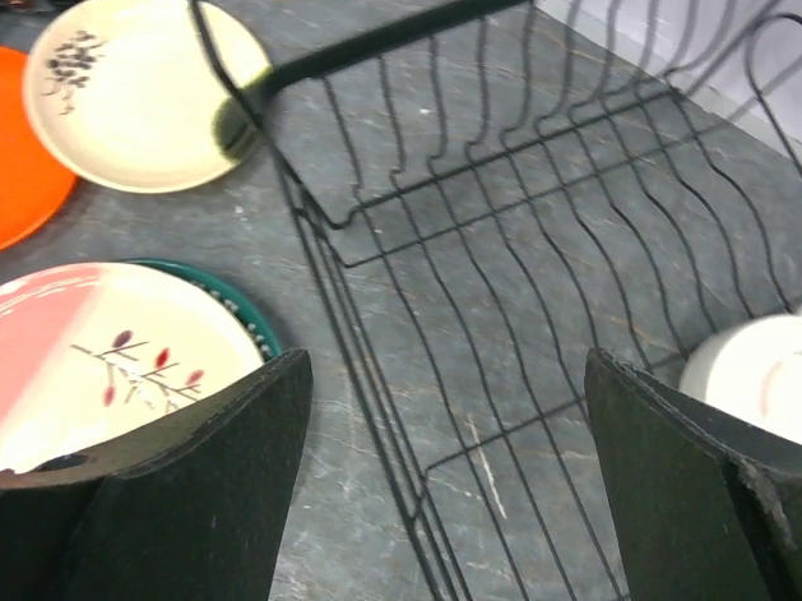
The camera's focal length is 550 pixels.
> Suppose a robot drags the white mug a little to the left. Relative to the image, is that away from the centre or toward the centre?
toward the centre
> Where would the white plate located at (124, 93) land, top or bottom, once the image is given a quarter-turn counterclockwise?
bottom
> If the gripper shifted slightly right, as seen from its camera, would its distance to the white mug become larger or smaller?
smaller
